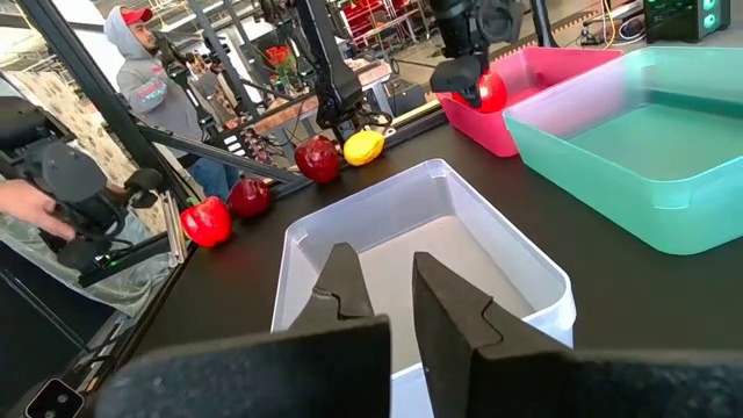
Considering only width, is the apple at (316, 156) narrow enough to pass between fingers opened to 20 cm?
yes

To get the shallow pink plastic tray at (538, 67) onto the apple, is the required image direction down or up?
down

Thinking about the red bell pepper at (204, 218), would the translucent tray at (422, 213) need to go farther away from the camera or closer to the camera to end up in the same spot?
farther

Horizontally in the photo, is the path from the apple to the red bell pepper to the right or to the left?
left

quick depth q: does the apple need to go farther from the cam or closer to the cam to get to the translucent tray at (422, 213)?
closer

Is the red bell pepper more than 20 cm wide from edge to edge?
no

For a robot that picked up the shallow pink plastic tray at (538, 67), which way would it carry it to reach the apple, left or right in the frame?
left

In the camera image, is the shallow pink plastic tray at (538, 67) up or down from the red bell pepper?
up

